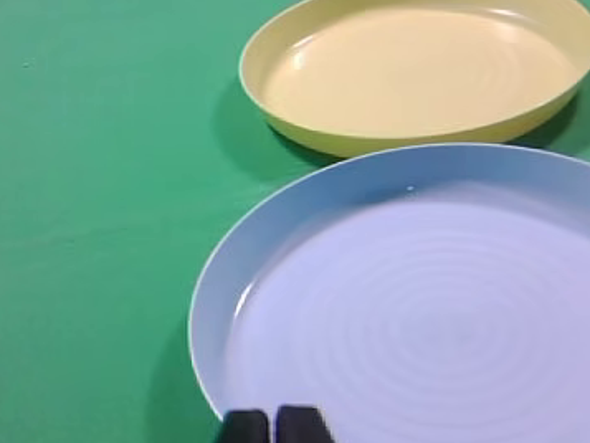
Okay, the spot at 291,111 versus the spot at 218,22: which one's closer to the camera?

The spot at 291,111.

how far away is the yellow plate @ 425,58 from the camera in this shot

49.7 cm.

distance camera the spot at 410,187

37.9 cm.

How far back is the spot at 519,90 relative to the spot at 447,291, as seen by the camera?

12.2 cm.

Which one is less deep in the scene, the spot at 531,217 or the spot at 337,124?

The spot at 531,217.

